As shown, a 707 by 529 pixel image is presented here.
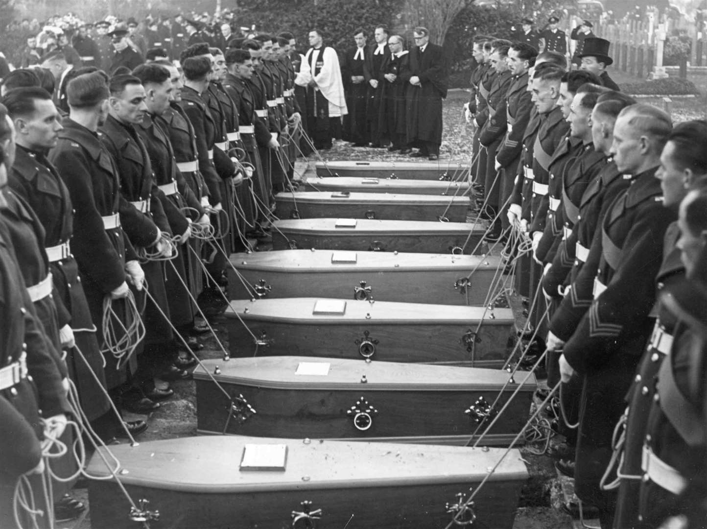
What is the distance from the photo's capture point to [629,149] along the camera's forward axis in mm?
3270

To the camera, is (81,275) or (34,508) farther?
(81,275)

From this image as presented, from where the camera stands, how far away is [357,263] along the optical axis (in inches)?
229

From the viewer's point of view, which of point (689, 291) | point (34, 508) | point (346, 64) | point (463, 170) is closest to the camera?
point (689, 291)

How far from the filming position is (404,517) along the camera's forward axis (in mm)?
3361

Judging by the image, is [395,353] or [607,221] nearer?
[607,221]

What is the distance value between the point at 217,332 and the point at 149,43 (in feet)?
41.4

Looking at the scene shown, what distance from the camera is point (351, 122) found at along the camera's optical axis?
13.8 m

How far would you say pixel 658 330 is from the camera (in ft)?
8.77

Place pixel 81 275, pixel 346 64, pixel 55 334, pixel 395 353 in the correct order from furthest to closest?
pixel 346 64
pixel 395 353
pixel 81 275
pixel 55 334

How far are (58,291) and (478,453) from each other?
1725 millimetres

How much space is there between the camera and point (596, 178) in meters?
3.79

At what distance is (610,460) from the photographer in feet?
11.0

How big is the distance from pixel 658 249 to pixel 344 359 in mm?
1829

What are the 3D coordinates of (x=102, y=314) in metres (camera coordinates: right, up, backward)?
(-1.13, -0.23, -4.29)

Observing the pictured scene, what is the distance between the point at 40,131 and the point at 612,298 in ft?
6.87

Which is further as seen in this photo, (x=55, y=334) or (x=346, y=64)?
(x=346, y=64)

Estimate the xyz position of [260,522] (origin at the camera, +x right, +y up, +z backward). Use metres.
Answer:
(-0.32, -0.89, -3.29)

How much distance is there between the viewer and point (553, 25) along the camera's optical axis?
619 inches

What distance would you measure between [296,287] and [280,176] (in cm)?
364

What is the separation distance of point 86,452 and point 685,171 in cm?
289

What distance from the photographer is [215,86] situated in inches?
280

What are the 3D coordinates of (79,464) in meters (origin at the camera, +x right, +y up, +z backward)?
(-0.91, -0.67, -3.16)
